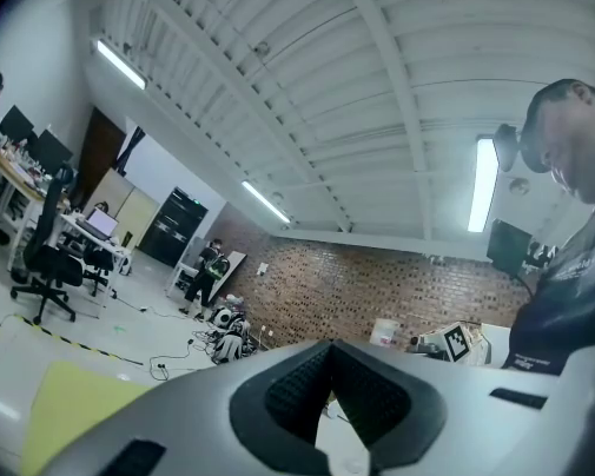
Q1. Camera distance of the point at 363,244? (in centimetres)
A1. Depth: 306 cm.

Q2. Camera distance of the point at 252,296? (in centimetres)
A2. Depth: 414 cm.

Q3. Camera distance of the point at 477,203? (in centimetres)
A3. Depth: 116 cm.

Q4. Camera distance of the point at 324,116? (in centimetres)
A4. Depth: 176 cm.

